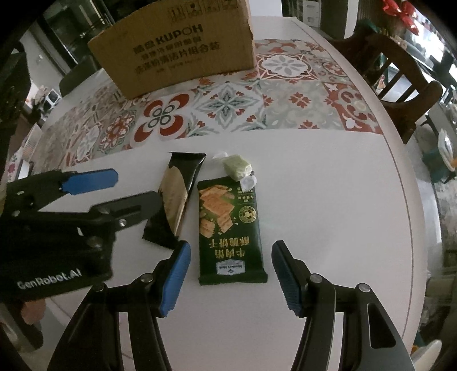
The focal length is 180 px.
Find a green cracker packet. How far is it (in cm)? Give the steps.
Location: (228, 228)
Edges: (199, 231), (259, 229)
Span in the image = √((259 - 199)² + (231 - 229)²) = 60 px
True span ≈ 4.6 cm
Depth = focal length × true span / span in the image = 180 × 4.6 / 60 = 13.8 cm
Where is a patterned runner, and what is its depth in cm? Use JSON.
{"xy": [286, 100], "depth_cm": 18.2}
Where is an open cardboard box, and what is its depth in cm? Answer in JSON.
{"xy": [176, 51], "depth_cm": 17.2}
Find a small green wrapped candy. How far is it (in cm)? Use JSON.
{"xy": [237, 167], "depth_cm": 14.3}
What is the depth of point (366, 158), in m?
0.141
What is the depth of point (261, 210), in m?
0.144
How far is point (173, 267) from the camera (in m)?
0.087
